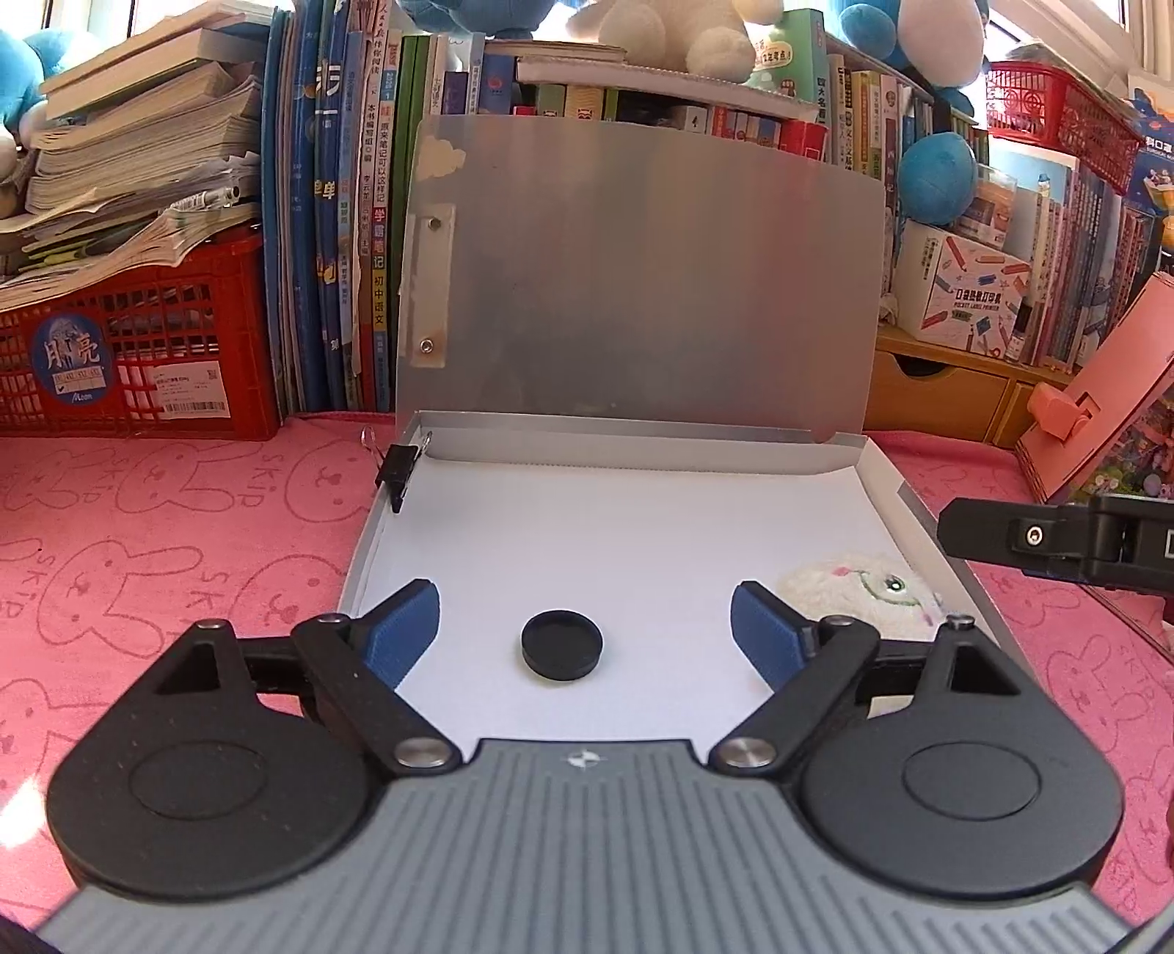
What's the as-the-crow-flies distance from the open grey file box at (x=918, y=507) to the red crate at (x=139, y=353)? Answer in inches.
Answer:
It's about 20.4 inches.
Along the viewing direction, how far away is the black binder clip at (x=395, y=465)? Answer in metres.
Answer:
Roughly 0.260 metres.
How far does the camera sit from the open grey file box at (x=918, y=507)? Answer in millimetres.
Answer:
Its depth is about 283 millimetres.
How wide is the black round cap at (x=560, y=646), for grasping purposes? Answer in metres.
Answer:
About 0.033 metres, judging by the image.
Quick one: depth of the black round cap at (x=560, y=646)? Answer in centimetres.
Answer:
Estimated at 21.4 centimetres.
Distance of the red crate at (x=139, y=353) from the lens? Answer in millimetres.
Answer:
282 millimetres.
